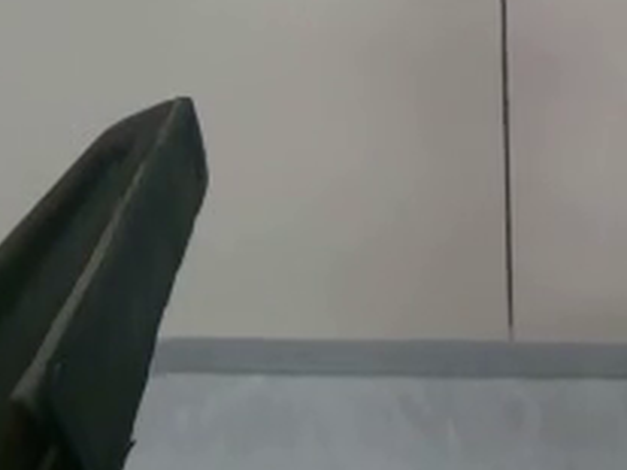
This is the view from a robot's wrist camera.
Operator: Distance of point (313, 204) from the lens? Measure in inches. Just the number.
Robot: 29.3
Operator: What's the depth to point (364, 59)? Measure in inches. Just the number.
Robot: 25.6
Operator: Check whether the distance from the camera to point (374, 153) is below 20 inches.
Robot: No
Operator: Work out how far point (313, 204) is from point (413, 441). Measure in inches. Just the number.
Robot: 10.3
